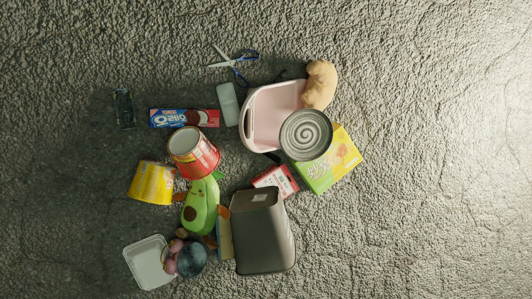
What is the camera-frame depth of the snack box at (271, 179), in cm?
128.4
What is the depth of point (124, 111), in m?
1.080
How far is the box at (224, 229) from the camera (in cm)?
124.9
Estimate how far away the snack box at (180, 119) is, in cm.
114.0
